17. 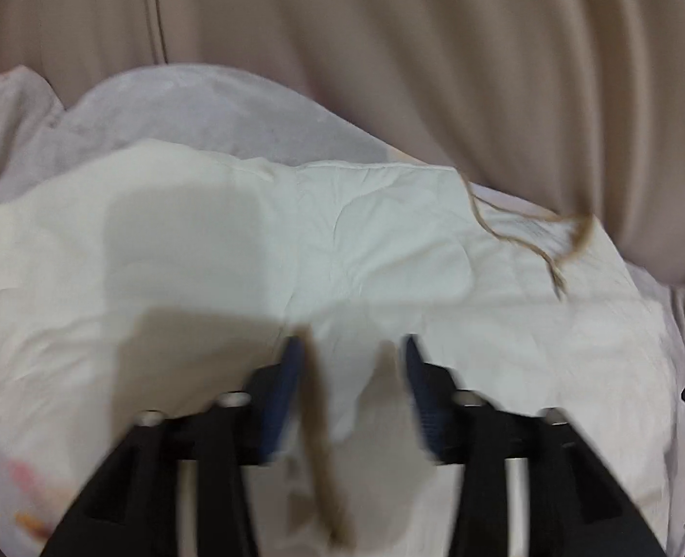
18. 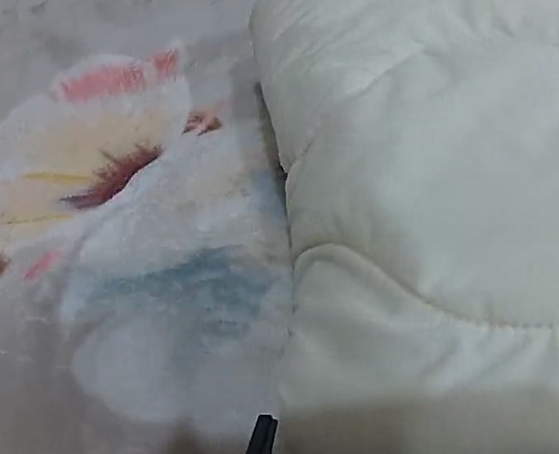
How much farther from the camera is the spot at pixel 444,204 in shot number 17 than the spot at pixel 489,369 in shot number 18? 121 mm
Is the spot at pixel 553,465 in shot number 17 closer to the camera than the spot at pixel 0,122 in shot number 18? yes
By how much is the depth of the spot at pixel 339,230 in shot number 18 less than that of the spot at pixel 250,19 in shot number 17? 64 mm
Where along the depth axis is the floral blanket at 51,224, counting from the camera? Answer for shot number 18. about 225 mm
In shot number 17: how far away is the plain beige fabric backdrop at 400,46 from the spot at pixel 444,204 about 136 mm
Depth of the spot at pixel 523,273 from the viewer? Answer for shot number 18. about 89 mm
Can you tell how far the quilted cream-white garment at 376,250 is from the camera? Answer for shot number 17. about 168 mm
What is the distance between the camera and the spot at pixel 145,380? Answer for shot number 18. about 147 mm
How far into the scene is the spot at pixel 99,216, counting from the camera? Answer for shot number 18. about 219 mm
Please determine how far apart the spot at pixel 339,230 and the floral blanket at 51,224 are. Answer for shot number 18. about 166 mm
